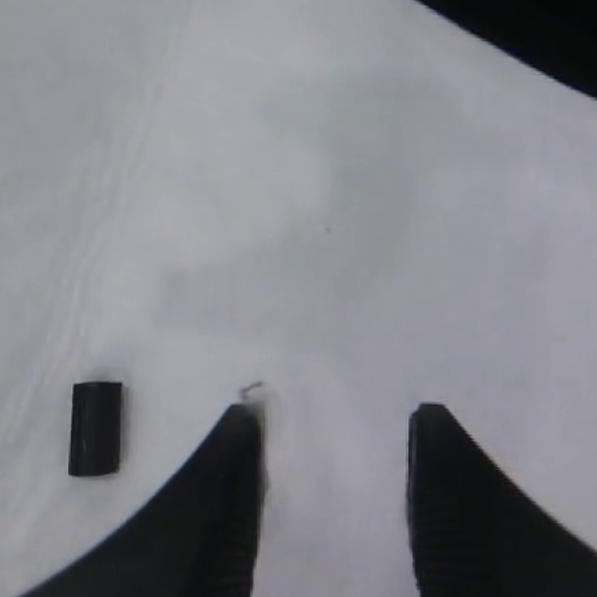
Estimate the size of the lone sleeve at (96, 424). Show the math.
Physical size ≈ 3.4 cm
Edge pixels: (93, 475), (99, 381)
Size in the image = √((99 - 93)² + (475 - 381)²) = 94 px
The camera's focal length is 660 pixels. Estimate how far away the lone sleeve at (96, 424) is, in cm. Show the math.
Distance from the camera = focal length × physical size / size in the image = 660 × 3.4 / 94 = 23.9 cm
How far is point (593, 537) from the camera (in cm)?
34.6
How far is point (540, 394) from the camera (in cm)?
34.2
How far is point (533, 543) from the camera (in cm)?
7.4
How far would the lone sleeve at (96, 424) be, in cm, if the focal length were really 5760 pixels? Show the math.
Distance from the camera = focal length × physical size / size in the image = 5760 × 3.4 / 94 = 208.3 cm
